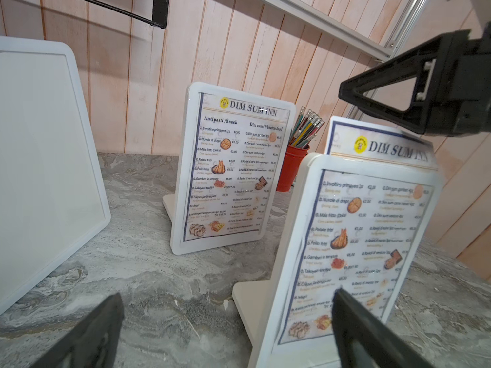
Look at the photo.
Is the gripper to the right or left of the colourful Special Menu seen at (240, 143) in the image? left
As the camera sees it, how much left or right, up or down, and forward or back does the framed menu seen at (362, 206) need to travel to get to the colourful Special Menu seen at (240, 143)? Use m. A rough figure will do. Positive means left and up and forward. (0.10, 0.06, 0.10)
